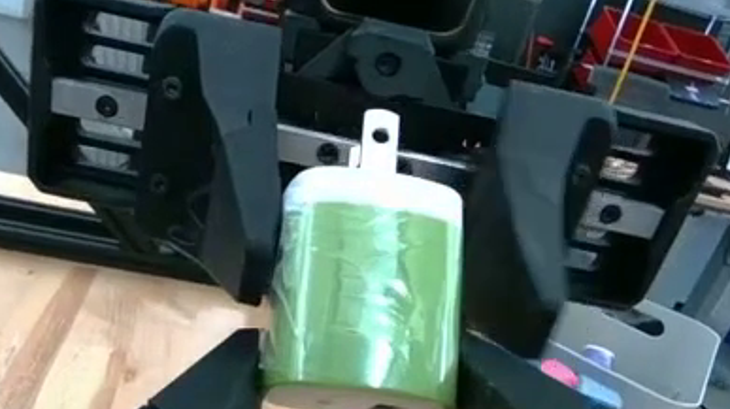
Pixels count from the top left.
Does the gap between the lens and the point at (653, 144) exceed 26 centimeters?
no
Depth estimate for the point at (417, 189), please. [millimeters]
The depth is 97 millimeters.
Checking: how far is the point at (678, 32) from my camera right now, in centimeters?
Depth: 510.6 centimeters.
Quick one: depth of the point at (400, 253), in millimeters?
Around 93 millimeters.
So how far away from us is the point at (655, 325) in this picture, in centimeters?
It's about 62.0 centimeters away.
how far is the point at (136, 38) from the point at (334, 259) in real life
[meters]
0.100 meters or so.
